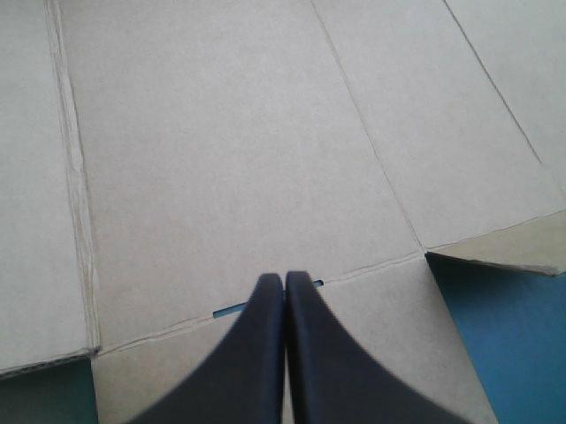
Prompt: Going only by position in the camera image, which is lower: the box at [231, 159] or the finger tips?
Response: the finger tips

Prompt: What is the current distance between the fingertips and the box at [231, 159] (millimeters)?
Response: 146

